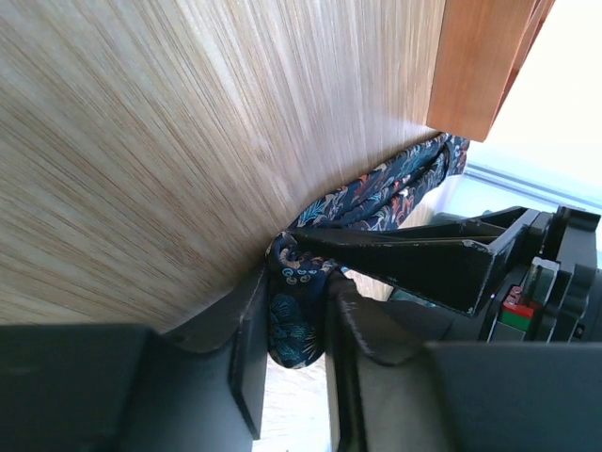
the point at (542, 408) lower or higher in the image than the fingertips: Lower.
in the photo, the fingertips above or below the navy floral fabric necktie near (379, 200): Below.
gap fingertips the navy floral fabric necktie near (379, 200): 11.2 cm.
